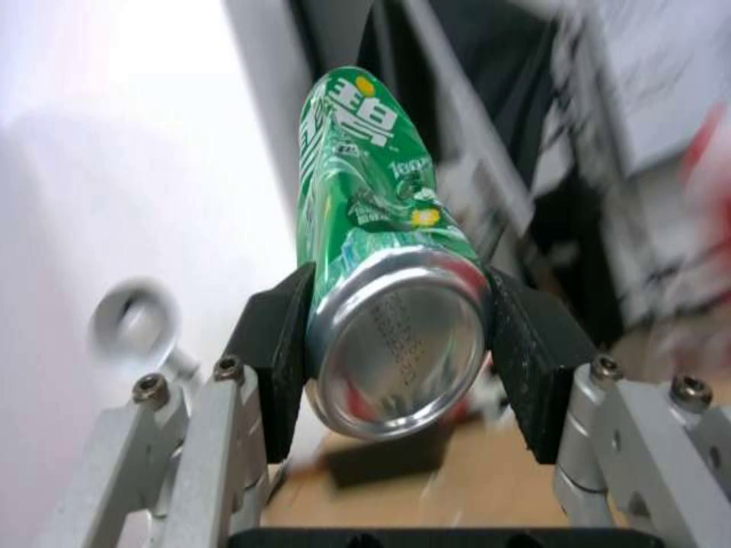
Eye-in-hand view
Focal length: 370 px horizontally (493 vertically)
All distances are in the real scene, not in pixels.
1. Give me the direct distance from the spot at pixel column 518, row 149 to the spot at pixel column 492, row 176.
0.104 m
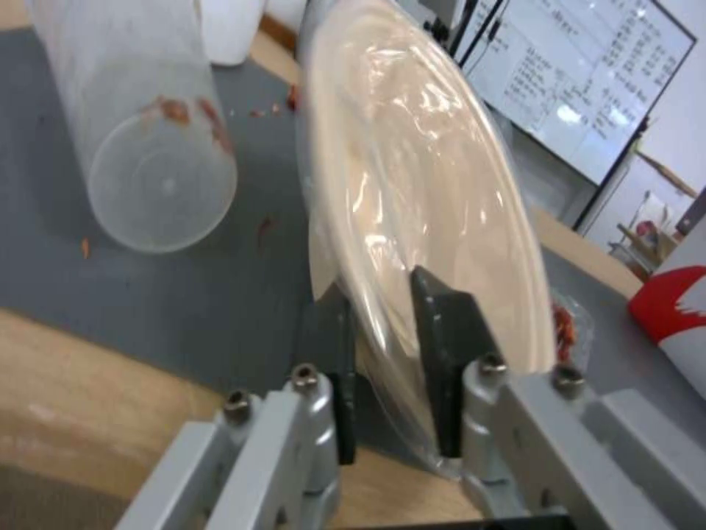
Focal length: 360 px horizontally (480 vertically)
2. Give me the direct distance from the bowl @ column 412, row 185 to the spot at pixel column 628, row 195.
3.224 m
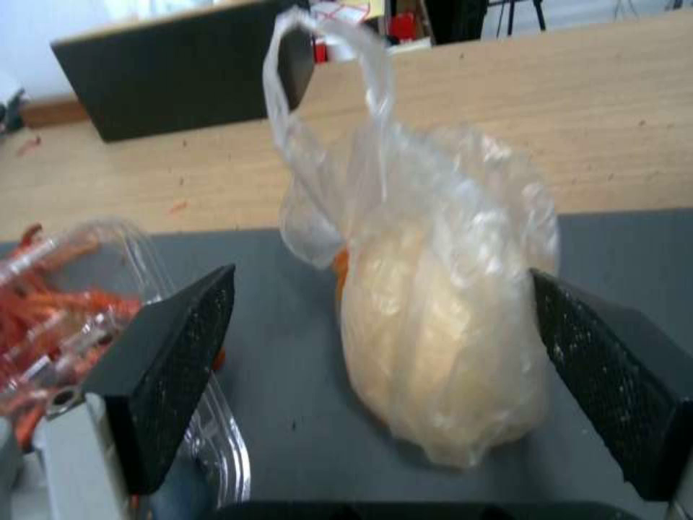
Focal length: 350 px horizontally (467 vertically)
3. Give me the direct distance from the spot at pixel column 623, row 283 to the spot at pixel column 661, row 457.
0.103 m
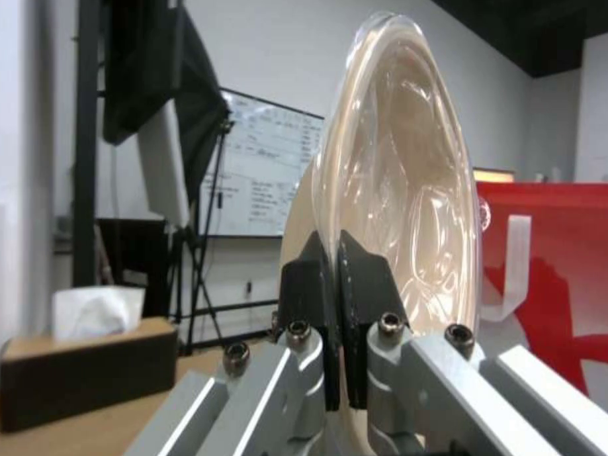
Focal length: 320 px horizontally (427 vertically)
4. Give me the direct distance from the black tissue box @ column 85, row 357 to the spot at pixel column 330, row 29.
3.159 m
